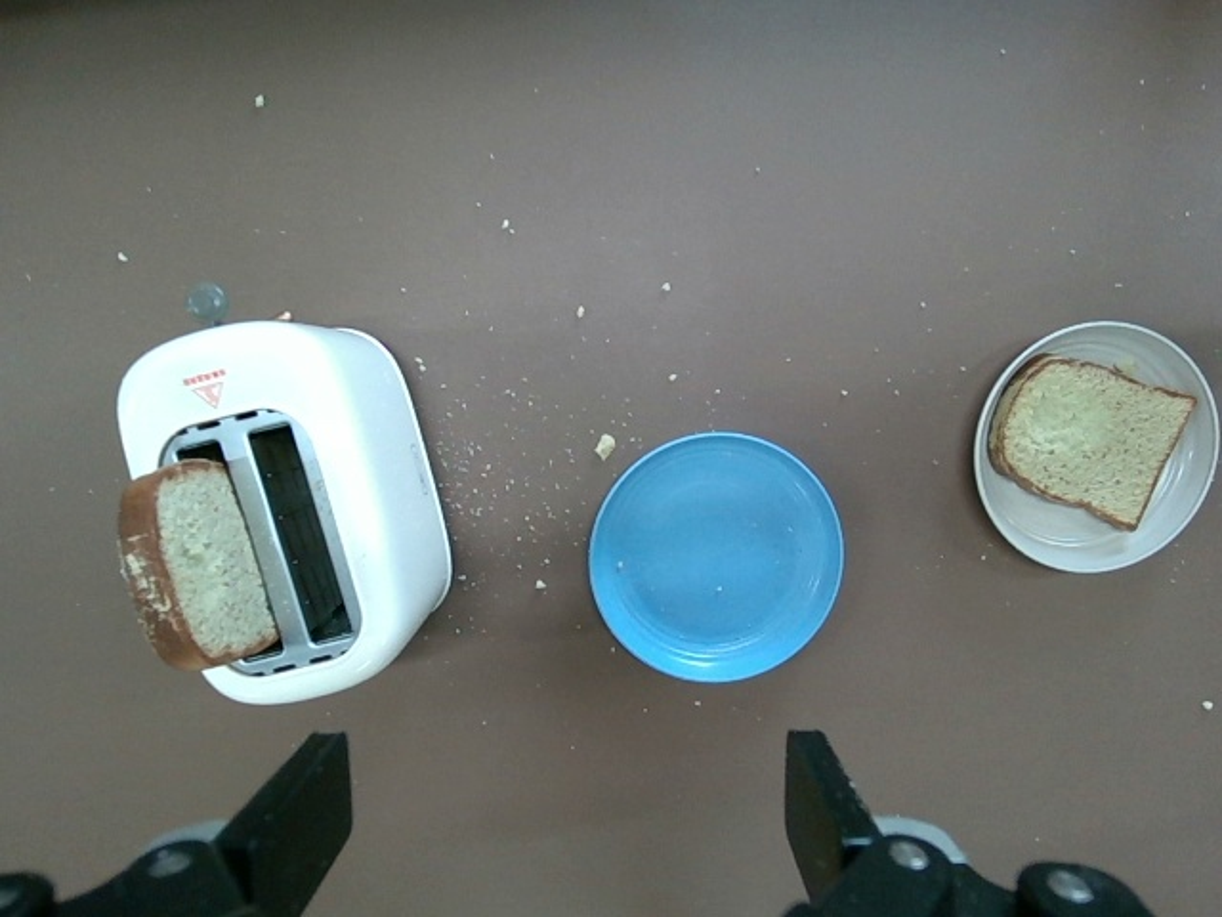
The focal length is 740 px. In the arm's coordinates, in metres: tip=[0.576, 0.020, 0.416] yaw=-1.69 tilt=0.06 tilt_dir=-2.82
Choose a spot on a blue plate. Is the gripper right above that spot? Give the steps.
Blue plate: pixel (716, 554)
Spot straight below the gripper: (590, 470)
Gap right in the picture ~ 0.099 m
Gap up in the picture ~ -0.070 m
Picture right, in the arm's axes = (cos(yaw), sin(yaw)) = (cos(-1.69), sin(-1.69)) = (-0.119, -0.993)
Picture up, in the arm's axes = (-sin(yaw), cos(yaw)) = (0.993, -0.119)
Move = gap right * picture right + gap up * picture up = 0.099 * (-0.119, -0.993) + (-0.070) * (0.993, -0.119) = (-0.081, -0.090) m
Target = tip + move = (0.576, 0.020) + (-0.081, -0.090) = (0.495, -0.070) m
Length of the move = sqrt((-0.081)**2 + (-0.090)**2) = 0.121 m
Lined up (within 0.02 m)? 0.121 >= 0.02, so no
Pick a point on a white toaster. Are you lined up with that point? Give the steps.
White toaster: pixel (363, 440)
Spot straight below the gripper: (590, 470)
Gap right in the picture ~ -0.129 m
Gap up in the picture ~ 0.042 m
Picture right, in the arm's axes = (cos(yaw), sin(yaw)) = (cos(-1.69), sin(-1.69)) = (-0.119, -0.993)
Picture up, in the arm's axes = (-sin(yaw), cos(yaw)) = (0.993, -0.119)
Move = gap right * picture right + gap up * picture up = -0.129 * (-0.119, -0.993) + 0.042 * (0.993, -0.119) = (0.057, 0.123) m
Target = tip + move = (0.576, 0.020) + (0.057, 0.123) = (0.633, 0.143) m
Length of the move = sqrt(0.057**2 + 0.123**2) = 0.136 m
Lined up (within 0.02 m)? 0.136 >= 0.02, so no
